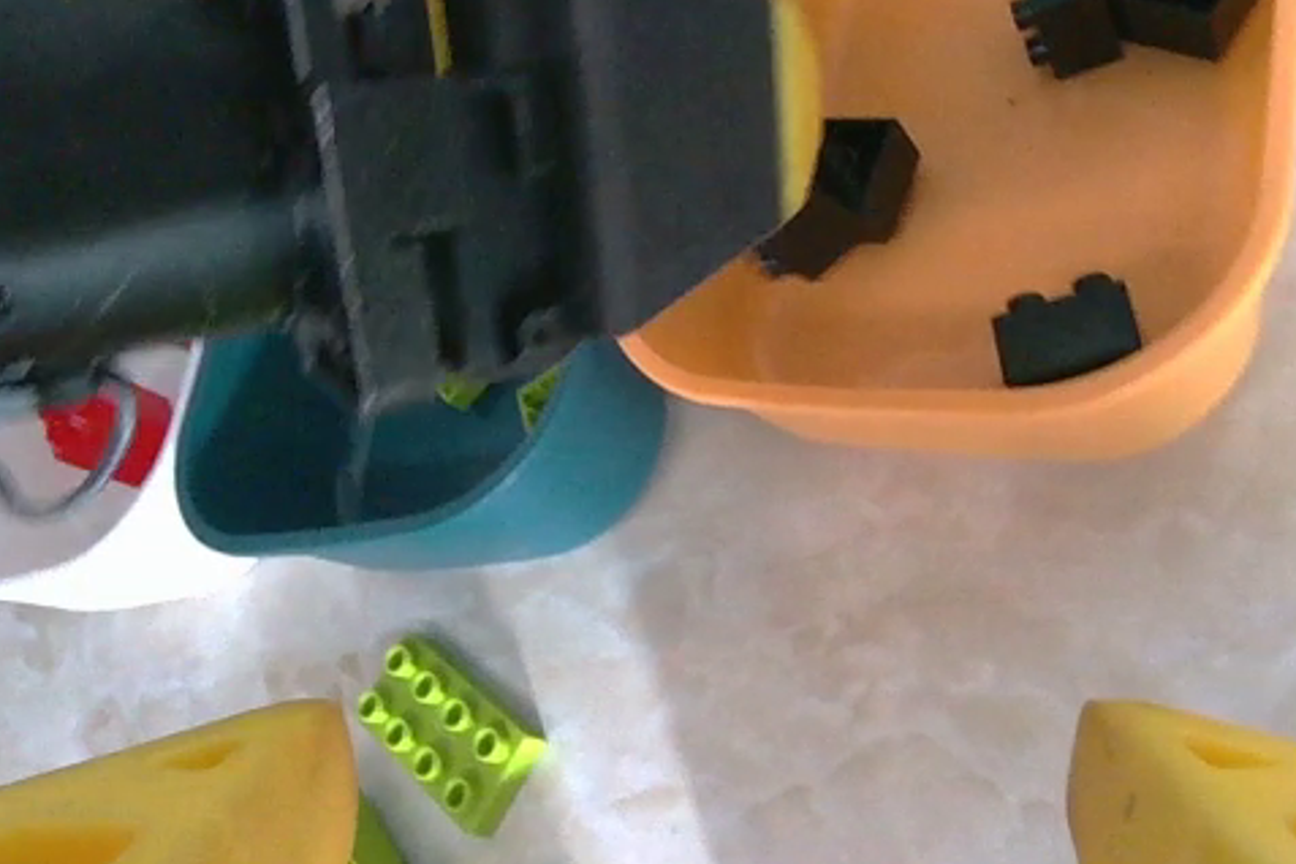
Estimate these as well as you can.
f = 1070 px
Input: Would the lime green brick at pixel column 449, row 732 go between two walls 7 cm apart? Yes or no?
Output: Yes.
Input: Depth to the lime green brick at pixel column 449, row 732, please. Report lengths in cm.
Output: I'd say 31.0 cm.
